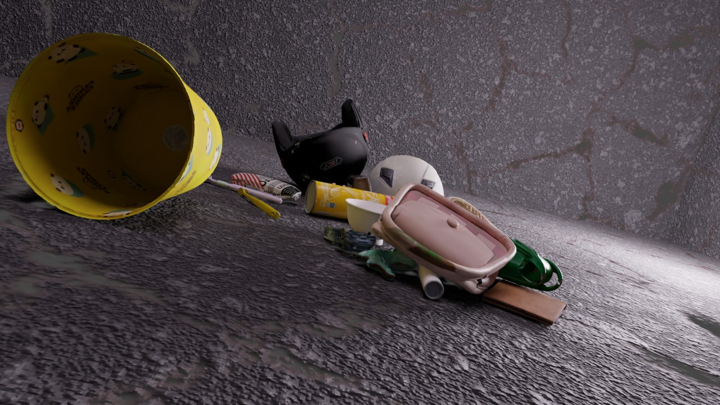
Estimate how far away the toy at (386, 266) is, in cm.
75.5
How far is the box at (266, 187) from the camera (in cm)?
111.7
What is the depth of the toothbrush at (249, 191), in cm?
108.7
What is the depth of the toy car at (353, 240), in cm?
82.9
